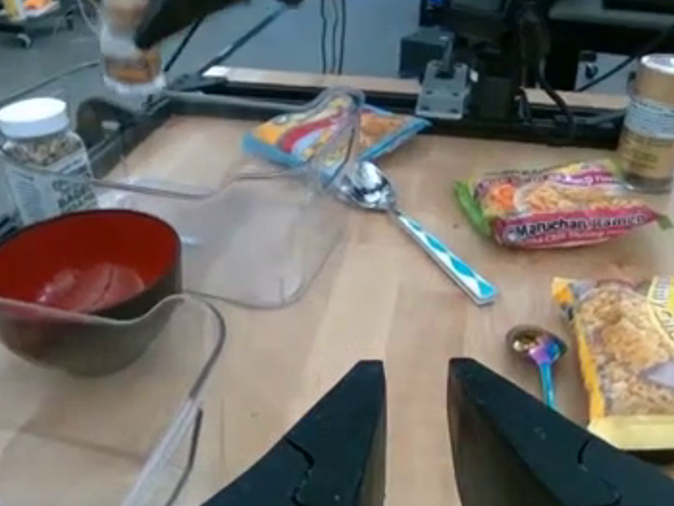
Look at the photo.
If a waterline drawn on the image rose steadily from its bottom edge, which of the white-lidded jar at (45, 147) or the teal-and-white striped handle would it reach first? The teal-and-white striped handle.
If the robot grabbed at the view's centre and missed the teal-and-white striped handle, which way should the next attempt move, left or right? Right.
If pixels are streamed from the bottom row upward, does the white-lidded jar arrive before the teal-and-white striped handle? No.
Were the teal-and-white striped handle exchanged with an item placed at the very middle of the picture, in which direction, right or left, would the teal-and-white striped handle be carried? Left.
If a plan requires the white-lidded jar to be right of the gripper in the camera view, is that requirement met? No.
